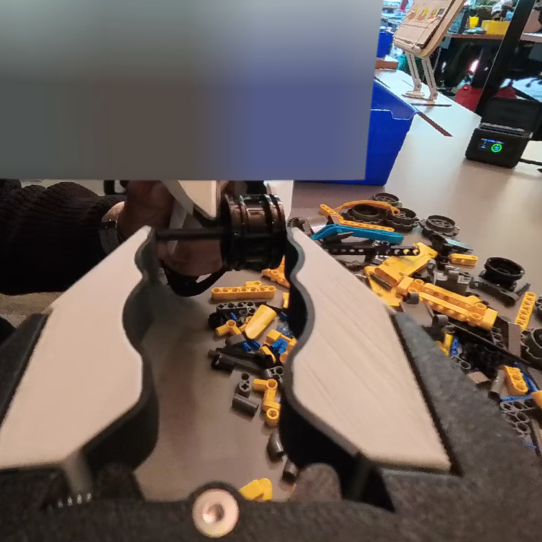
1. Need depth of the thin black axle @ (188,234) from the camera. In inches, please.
5.8 in.
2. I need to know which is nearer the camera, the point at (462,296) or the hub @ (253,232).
The hub @ (253,232).
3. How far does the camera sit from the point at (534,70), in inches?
159.5 in.
